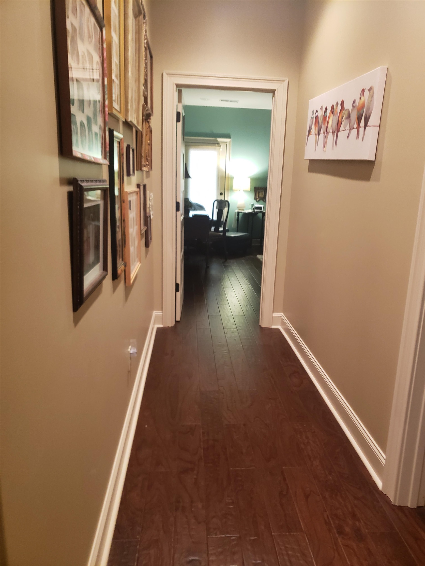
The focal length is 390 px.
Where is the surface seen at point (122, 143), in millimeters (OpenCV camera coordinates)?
(-370, -576, 1607)

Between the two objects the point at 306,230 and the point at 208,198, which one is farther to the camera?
the point at 208,198

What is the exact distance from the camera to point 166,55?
2.92 meters

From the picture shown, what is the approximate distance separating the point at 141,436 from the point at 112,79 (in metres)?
1.64

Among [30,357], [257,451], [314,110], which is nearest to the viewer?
[30,357]

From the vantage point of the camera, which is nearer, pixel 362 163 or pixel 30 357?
pixel 30 357

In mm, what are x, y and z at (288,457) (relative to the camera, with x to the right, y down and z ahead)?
(374, 856, 1902)

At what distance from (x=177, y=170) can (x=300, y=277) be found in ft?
4.31

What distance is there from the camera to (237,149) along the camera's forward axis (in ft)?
23.4

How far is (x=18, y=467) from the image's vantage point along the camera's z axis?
656 millimetres

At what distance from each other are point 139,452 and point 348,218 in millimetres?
1637

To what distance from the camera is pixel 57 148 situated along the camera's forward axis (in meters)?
0.84

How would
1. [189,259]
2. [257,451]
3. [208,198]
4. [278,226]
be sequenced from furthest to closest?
[208,198] > [189,259] > [278,226] > [257,451]

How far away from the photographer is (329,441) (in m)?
2.03

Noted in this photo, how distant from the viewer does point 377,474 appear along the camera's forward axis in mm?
1773

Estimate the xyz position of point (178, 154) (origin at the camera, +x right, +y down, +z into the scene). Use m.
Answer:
(-0.28, -1.04, 3.15)

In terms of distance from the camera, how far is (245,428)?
2.11 meters

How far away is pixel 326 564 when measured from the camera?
1384mm

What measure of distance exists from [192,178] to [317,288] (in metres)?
5.13

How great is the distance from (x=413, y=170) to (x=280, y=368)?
168cm

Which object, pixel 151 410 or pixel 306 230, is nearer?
pixel 151 410

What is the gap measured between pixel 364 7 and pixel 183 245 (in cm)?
235

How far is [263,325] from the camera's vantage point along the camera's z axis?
139 inches
